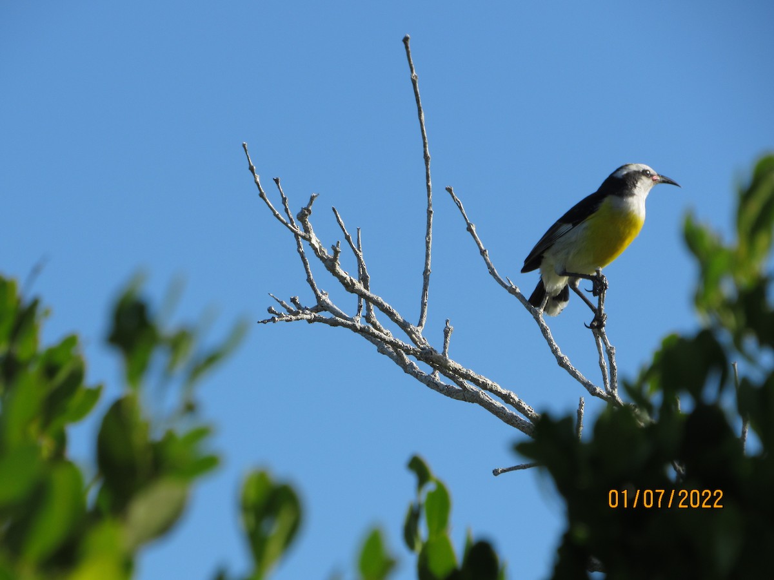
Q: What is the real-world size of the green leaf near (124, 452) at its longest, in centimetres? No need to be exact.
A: roughly 4 cm
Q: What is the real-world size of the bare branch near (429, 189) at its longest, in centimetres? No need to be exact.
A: roughly 19 cm
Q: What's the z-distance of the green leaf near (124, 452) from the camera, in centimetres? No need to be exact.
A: roughly 43 cm
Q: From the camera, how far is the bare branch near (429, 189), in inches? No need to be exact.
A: roughly 31 in
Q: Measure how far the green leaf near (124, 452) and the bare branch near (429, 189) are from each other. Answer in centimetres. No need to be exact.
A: roughly 39 cm
